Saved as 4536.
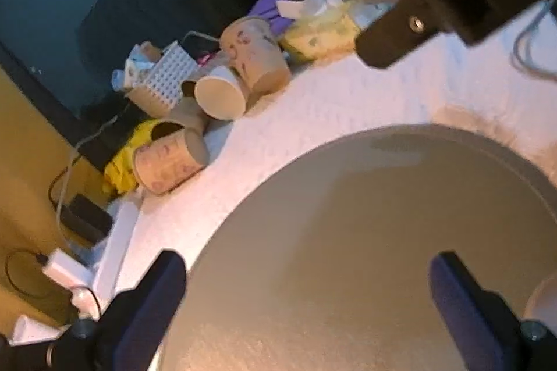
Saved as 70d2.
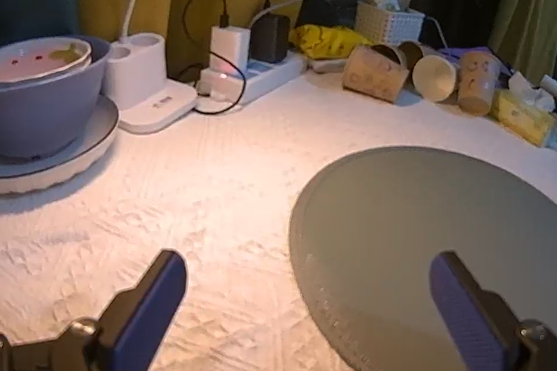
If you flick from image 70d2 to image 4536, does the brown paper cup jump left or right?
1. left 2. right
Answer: 1
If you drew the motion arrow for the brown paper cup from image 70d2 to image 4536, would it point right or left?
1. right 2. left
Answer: 2
